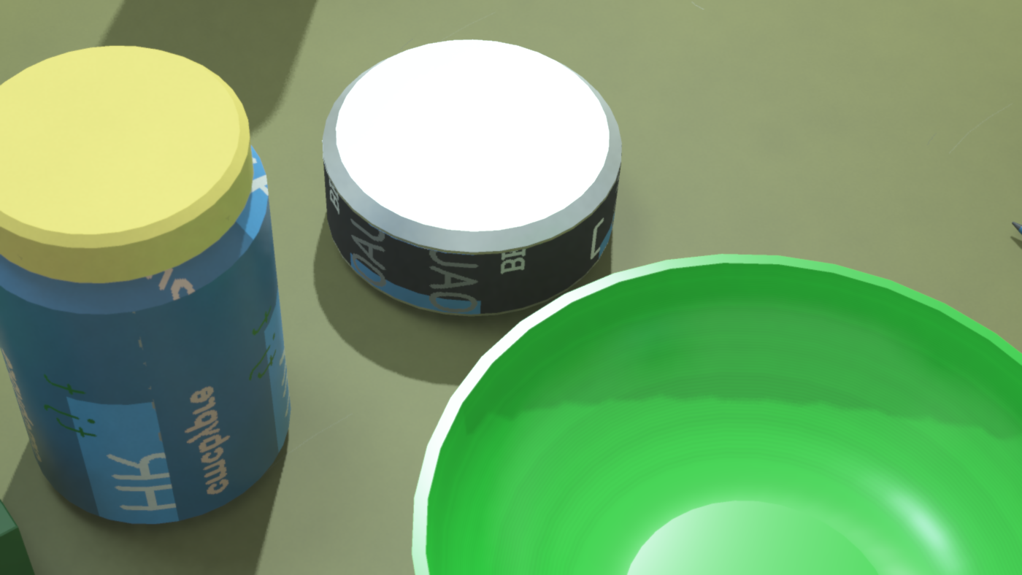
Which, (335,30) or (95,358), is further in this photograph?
(335,30)

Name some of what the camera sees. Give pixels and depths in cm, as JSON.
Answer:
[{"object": "can", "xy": [471, 177], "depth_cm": 45.3}]

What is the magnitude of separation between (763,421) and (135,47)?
187mm

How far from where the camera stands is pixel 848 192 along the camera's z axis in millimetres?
504

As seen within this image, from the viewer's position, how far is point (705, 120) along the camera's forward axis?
20.58 inches

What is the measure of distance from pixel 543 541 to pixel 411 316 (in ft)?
0.29

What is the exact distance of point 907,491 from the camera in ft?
1.39

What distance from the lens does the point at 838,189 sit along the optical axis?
0.51 meters

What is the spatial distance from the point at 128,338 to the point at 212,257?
0.03m

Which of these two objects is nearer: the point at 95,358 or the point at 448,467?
the point at 95,358

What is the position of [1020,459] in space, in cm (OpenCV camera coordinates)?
(12.7, 4.3, 41.1)

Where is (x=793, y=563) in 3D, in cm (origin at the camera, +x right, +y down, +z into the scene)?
(7.1, 6.9, 41.3)

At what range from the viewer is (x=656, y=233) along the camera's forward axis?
19.29 inches

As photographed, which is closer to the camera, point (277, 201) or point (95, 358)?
point (95, 358)

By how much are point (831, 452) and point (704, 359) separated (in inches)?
1.61

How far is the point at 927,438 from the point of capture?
0.42 meters

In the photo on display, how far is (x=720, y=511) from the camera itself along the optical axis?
423 millimetres

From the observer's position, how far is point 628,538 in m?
0.42
